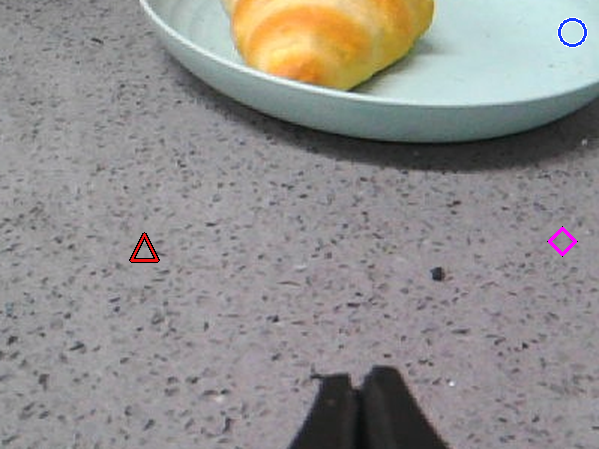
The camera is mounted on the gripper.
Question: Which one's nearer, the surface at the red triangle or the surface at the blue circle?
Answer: the surface at the red triangle

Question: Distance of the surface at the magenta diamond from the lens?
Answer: 21.2 centimetres

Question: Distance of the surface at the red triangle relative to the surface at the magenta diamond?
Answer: 11.9 centimetres

